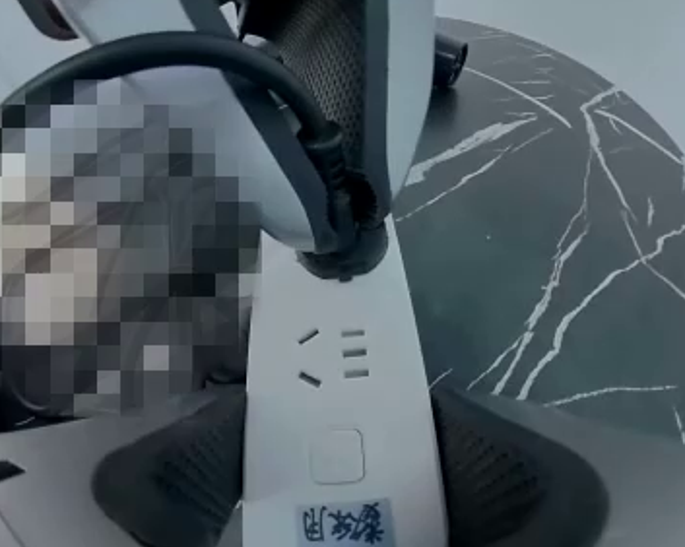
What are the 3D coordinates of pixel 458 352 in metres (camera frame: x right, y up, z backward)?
(0.047, -0.033, -0.113)

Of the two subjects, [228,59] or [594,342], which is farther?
[594,342]

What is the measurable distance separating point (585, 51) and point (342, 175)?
0.511 meters

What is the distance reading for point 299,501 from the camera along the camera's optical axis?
0.222 ft

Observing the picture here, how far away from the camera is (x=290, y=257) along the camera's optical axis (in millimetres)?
109

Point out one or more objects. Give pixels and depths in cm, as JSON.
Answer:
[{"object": "white power strip", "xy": [344, 381], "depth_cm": 7.2}, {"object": "black plug", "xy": [340, 241], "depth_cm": 10.4}]

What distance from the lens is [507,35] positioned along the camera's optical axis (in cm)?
32.8

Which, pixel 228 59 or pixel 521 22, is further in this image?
pixel 521 22

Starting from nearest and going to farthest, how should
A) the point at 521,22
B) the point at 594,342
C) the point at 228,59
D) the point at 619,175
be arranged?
the point at 228,59, the point at 594,342, the point at 619,175, the point at 521,22

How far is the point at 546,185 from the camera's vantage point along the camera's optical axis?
0.514 ft

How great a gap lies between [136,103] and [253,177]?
38mm

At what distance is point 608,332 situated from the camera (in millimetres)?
106

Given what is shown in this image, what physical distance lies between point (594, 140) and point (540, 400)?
219mm

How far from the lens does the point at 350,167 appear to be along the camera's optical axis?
0.306ft

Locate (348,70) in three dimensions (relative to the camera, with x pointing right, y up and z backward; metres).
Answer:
(0.002, 0.066, -0.082)

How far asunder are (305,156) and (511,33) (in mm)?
508

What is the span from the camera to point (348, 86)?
0.084 m

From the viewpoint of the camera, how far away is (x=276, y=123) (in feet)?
0.246
